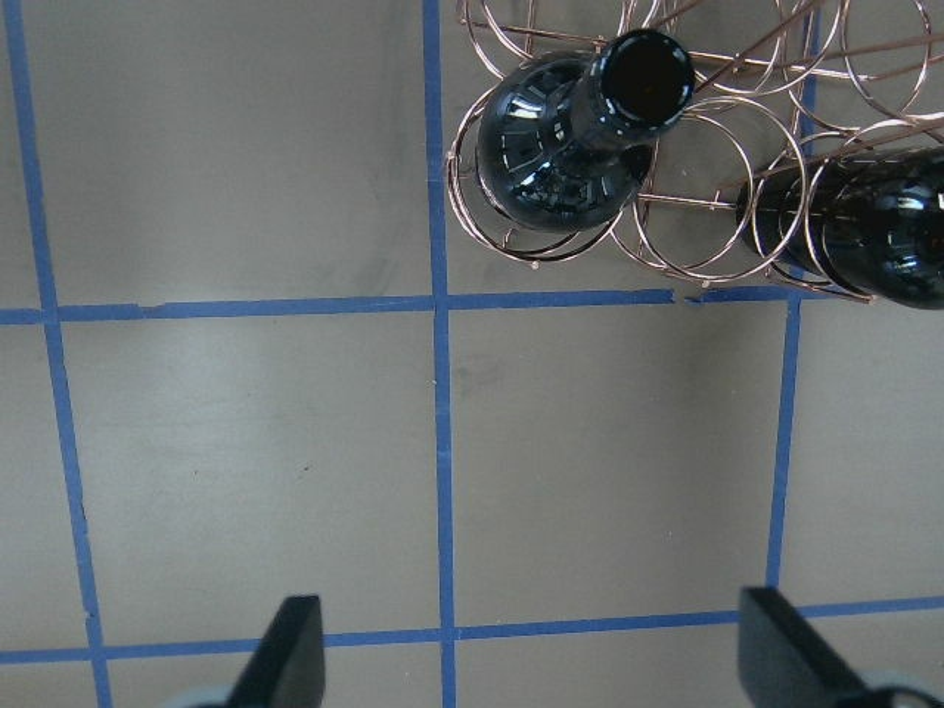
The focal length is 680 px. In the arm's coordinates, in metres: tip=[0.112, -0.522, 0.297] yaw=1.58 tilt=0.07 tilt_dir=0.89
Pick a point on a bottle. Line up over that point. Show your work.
Bottle: at (571, 121)
Going straight down, the gripper lands at: (468, 379)
Gap right in the image ≈ 0.026 m
Gap up in the image ≈ 0.125 m
Image right, in the arm's axes = (cos(yaw), sin(yaw)) = (cos(1.58), sin(1.58)) = (-0.009, 1.000)
Image up, in the arm's axes = (-sin(yaw), cos(yaw)) = (-1.000, -0.009)
Move = gap right × image right + gap up × image up = 0.026 × (-0.009, 1.000) + 0.125 × (-1.000, -0.009) = (-0.125, 0.025) m
New position = tip + move = (0.112, -0.522) + (-0.125, 0.025) = (-0.013, -0.497) m
Length of the move = √((-0.125)² + 0.025²) = 0.127 m
Lined up already (within 0.02 m)? 0.127 ≥ 0.02, so no
